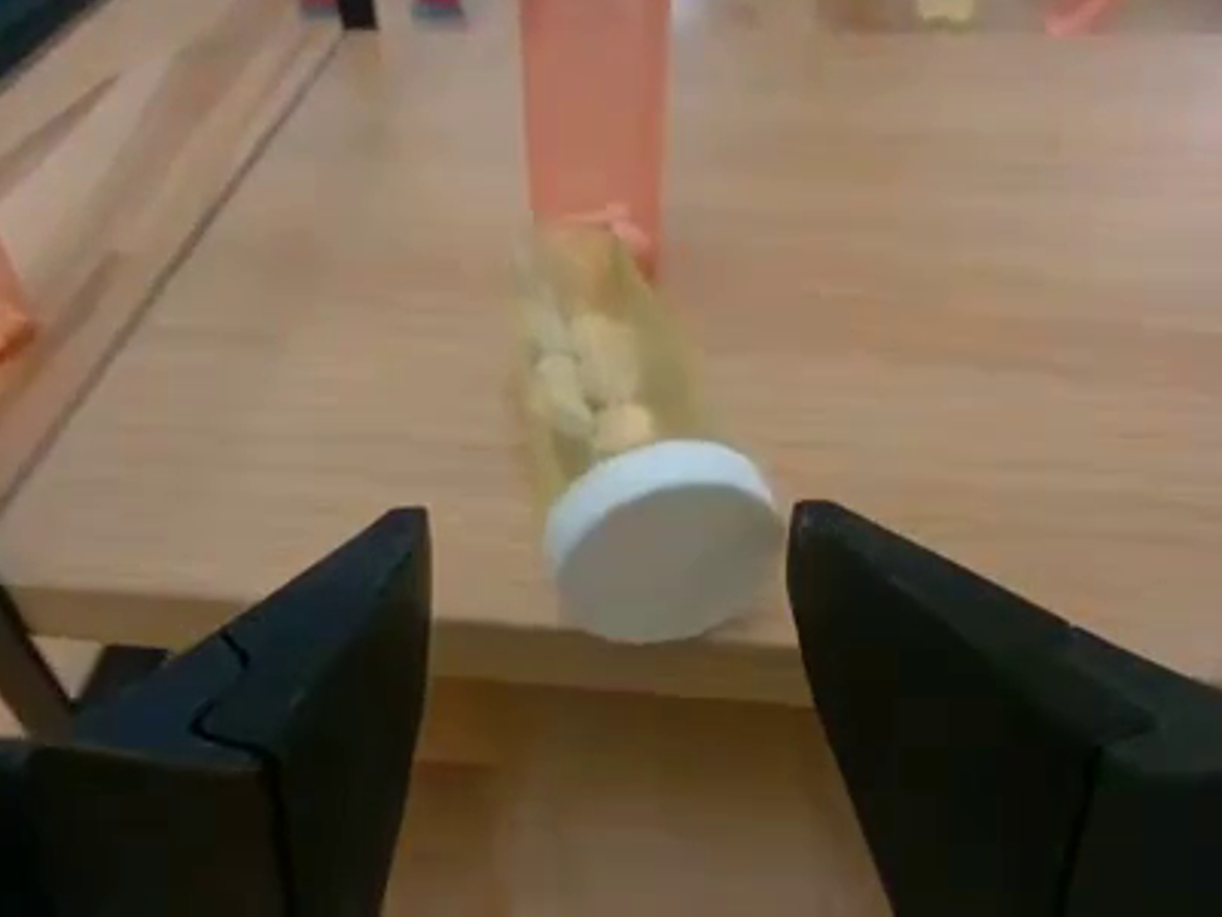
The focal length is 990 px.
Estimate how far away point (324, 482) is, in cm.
14.0
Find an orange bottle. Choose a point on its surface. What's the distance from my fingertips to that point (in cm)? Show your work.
Where the fingertips would meet: at (610, 551), depth ~ 11.0 cm
Orange bottle: at (595, 80), depth ~ 14.9 cm
Forward = object depth - fingertip depth = 14.9 - 11.0 = 3.9 cm
Right of the fingertips ~ 0.2 cm
Down from the fingertips ~ -6.4 cm
Distance = sqrt(forward**2 + right**2 + down**2) = sqrt(3.9**2 + 0.2**2 + (-6.4)**2) = 7.5 cm
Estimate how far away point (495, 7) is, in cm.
39.7
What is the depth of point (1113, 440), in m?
0.139
